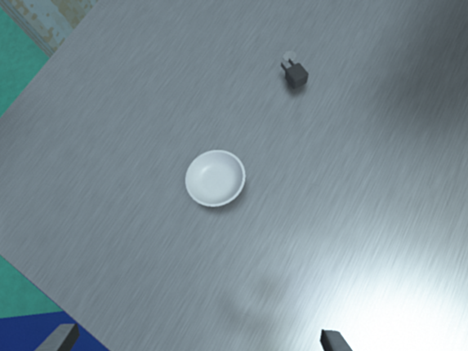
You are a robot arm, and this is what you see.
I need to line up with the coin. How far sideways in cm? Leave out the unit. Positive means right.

10.9

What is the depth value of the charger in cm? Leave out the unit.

36.6

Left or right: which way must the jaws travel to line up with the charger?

right

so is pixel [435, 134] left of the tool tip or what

No

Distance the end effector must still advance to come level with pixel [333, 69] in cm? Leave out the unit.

33.3

